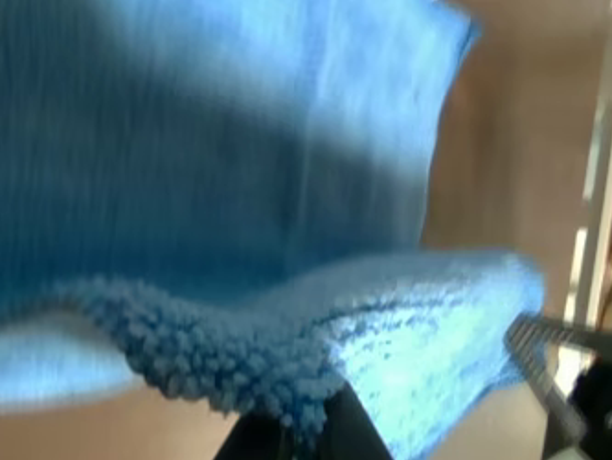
Seen from the camera, the point at column 103, row 17 lies at a depth of 16 cm.
Relative to the camera, the point at column 54, row 129 sits at a depth of 15 cm.
The distance from the point at column 103, row 17 to the point at column 530, row 164 is 52 cm.
From where the picture was taken, the point at column 578, row 313 is about 117 cm away.
From the viewpoint, the point at column 530, row 164 is farther than the point at column 179, row 451 by approximately 38 cm.
From the viewpoint of this photo, the point at column 173, row 122 is 19 cm away.
From the viewpoint of this photo, the point at column 203, row 65 is 20 cm away.
